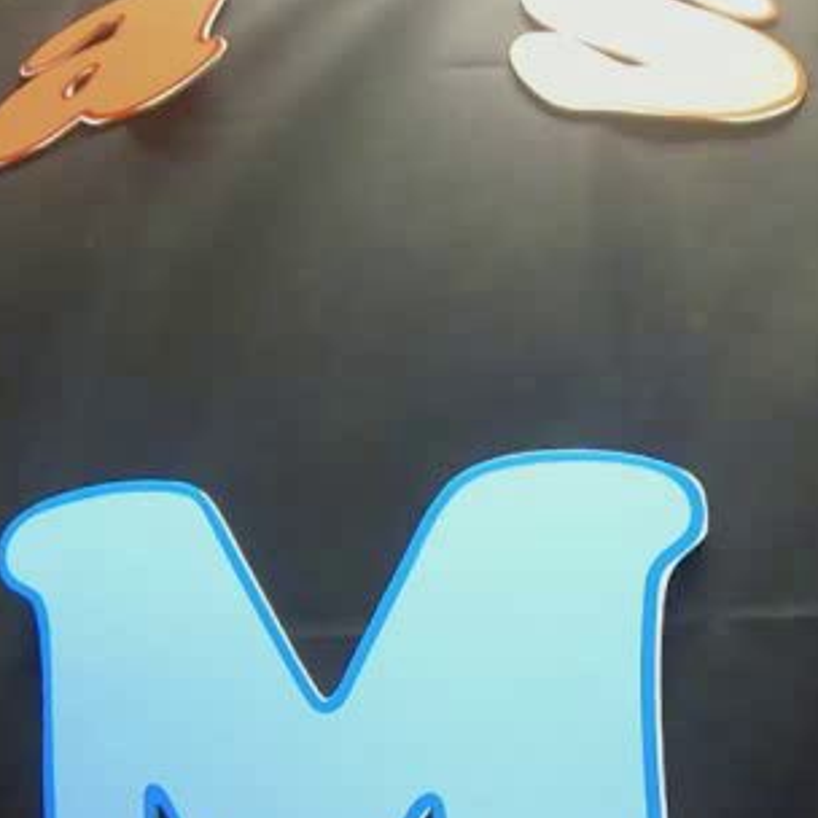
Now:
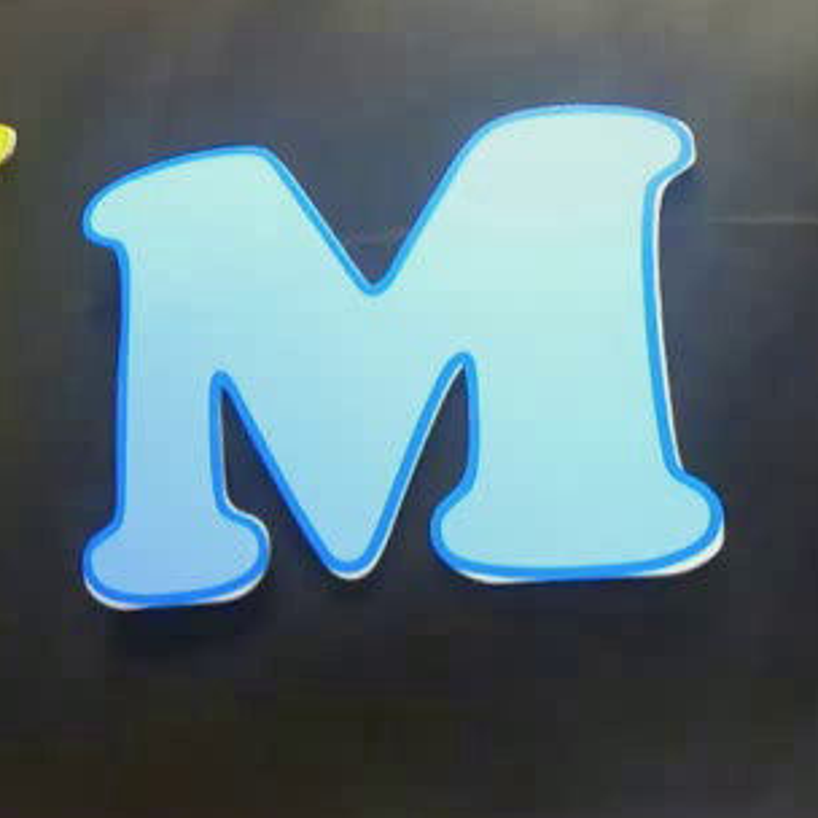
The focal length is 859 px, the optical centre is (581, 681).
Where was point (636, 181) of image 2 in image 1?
[636, 568]
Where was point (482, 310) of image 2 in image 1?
[453, 738]
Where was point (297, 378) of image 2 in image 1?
[242, 804]
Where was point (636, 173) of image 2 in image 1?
[636, 556]
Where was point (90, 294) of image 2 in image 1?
[10, 647]
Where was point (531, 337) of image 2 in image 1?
[509, 775]
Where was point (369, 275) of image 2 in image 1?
[321, 685]
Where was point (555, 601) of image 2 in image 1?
out of view
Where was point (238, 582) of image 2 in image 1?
out of view
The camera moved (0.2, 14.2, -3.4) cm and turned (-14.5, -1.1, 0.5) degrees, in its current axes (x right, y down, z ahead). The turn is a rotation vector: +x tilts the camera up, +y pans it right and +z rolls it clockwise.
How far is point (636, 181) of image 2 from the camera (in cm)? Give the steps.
In image 1: (636, 568)
Lens distortion: too large to triangulate
Estimated depth ≈ 36.5 cm
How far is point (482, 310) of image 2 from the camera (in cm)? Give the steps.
In image 1: (453, 738)
Lens distortion: too large to triangulate
Estimated depth ≈ 37.9 cm
